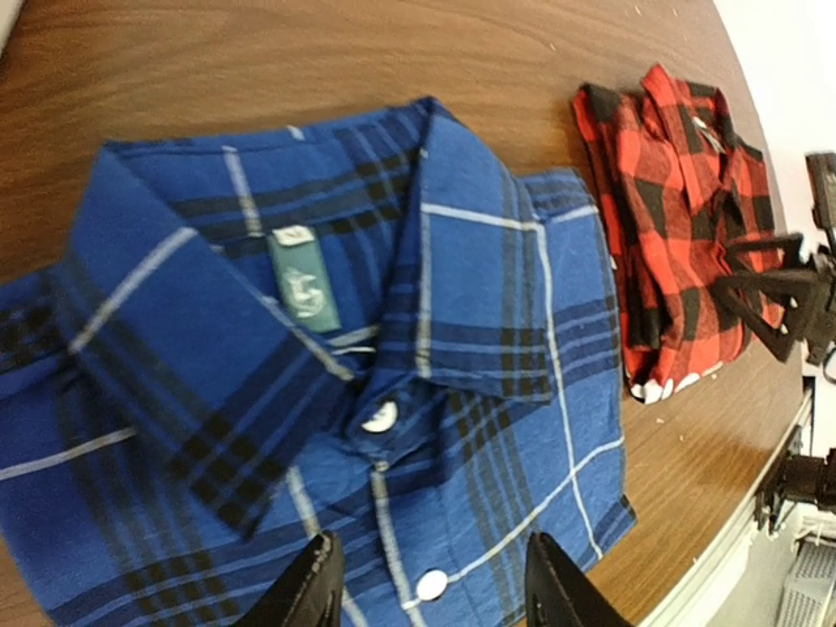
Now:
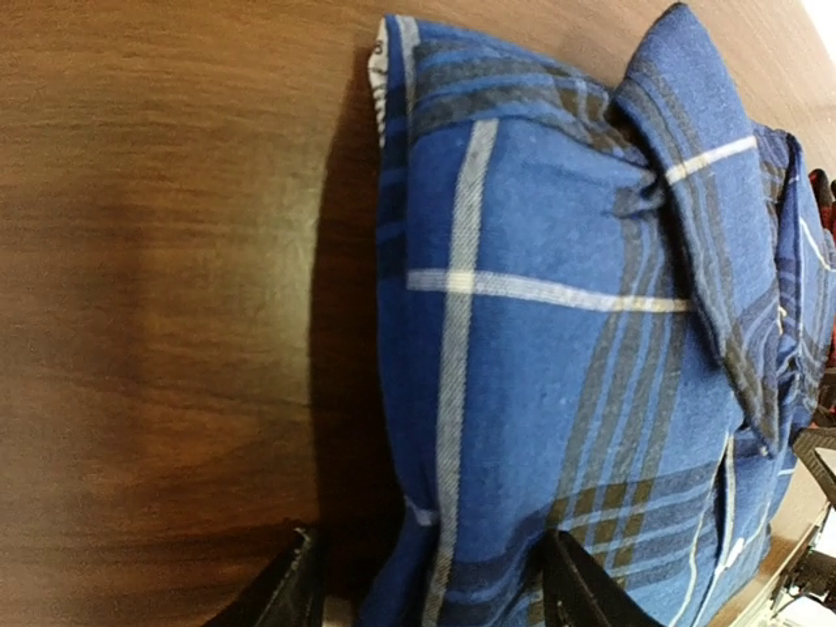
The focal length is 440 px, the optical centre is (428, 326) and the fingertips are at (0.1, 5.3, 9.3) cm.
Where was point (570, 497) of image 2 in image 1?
[139, 570]
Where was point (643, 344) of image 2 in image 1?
[121, 464]
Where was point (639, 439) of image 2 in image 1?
[168, 525]
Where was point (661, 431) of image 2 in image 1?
[184, 517]
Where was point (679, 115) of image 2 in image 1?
[82, 284]
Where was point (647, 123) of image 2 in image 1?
[56, 310]
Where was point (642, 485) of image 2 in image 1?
[197, 556]
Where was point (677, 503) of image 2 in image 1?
[252, 566]
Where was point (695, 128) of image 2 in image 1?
[95, 287]
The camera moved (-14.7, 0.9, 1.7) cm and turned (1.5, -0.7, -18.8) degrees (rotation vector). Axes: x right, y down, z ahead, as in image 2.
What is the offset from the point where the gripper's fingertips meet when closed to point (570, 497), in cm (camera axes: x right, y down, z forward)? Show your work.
Same point in image 1: (139, 570)
Lens distortion: too large to triangulate
Estimated depth ≈ 8.7 cm
Right of the camera ≈ 3.1 cm
Down from the camera ≈ 3.7 cm
From the fingertips = (right, down, depth) − fingertips = (3.1, 3.7, 8.7) − (0.1, 5.3, 9.3) = (3.0, -1.6, -0.6) cm
Would closing now pinch that exact spot? maybe
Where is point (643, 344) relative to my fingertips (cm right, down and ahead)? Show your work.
Same point in image 1: (121, 464)
Lens distortion: too large to triangulate
Estimated depth ≈ 8.8 cm
Right of the camera ≈ 4.6 cm
Down from the camera ≈ 0.4 cm
From the fingertips = (right, down, depth) − fingertips = (4.6, 0.4, 8.8) − (0.1, 5.3, 9.3) = (4.5, -4.9, -0.5) cm
Would closing now pinch that exact spot? no
